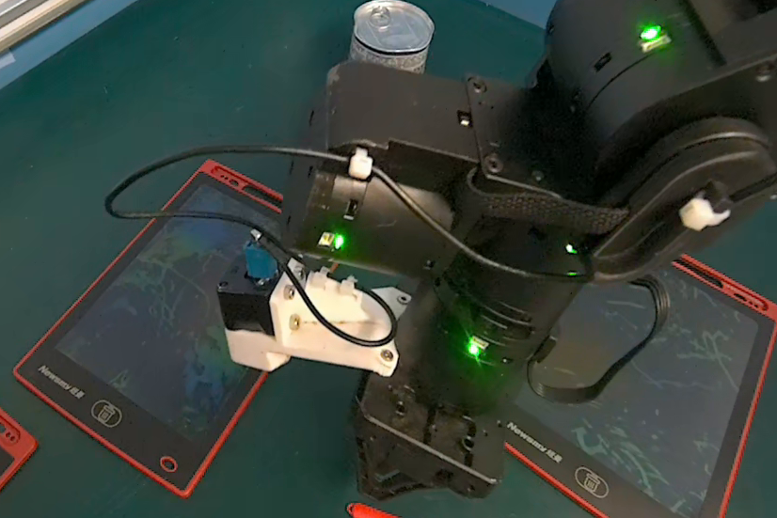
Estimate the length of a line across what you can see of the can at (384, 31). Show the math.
Physical size ≈ 6.9 cm
Edges: (353, 25), (430, 40)
Apparent size = √((430 - 353)² + (40 - 25)²) = 78 px
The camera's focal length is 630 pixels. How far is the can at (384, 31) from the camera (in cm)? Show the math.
Depth = focal length · physical size / apparent size = 630 · 6.9 / 78 = 55.7 cm
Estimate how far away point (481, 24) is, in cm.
67.1
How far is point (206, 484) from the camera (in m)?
0.378
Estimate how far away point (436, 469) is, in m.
0.272
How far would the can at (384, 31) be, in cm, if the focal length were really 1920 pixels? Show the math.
Depth = focal length · physical size / apparent size = 1920 · 6.9 / 78 = 169.8 cm
